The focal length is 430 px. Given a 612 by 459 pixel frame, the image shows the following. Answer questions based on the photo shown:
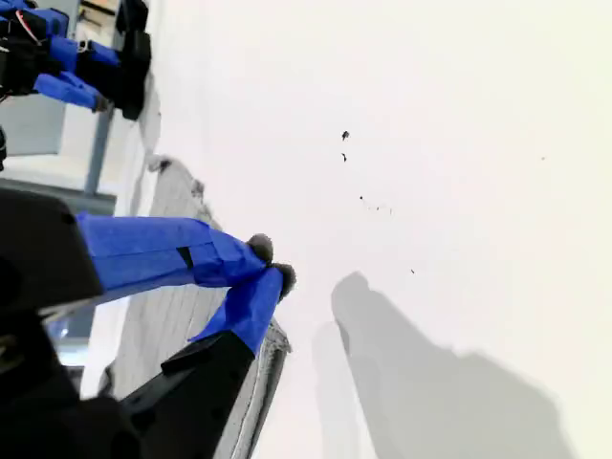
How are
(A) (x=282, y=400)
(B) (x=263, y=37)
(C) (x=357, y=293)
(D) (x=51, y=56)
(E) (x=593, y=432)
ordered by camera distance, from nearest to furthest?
1. (E) (x=593, y=432)
2. (C) (x=357, y=293)
3. (A) (x=282, y=400)
4. (B) (x=263, y=37)
5. (D) (x=51, y=56)

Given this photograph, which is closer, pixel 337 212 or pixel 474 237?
pixel 474 237

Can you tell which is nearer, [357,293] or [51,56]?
[357,293]

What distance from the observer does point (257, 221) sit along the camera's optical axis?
217mm

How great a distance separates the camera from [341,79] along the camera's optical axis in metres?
0.170

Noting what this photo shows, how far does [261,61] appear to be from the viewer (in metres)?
0.246

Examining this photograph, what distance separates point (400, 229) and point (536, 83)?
5.2 centimetres

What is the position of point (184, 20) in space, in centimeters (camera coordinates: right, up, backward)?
(-12.8, 21.2, -44.3)

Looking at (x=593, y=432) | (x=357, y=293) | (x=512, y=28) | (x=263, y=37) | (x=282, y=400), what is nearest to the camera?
(x=593, y=432)

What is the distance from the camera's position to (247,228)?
227mm

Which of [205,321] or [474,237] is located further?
[205,321]

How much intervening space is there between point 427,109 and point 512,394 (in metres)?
0.079

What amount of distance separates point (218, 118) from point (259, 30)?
0.224ft

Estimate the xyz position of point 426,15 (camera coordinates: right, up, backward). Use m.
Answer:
(0.036, 0.066, -0.134)

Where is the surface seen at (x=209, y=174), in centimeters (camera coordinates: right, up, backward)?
(-6.8, 3.7, -29.6)

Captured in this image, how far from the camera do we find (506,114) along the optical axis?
0.106m

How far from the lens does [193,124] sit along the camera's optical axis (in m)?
0.353

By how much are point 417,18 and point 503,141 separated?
5.7cm

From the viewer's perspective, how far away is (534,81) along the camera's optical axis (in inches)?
3.96

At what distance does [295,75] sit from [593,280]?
161 millimetres

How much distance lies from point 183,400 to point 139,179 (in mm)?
519

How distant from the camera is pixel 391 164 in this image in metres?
0.138

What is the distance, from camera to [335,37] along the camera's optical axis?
0.588ft
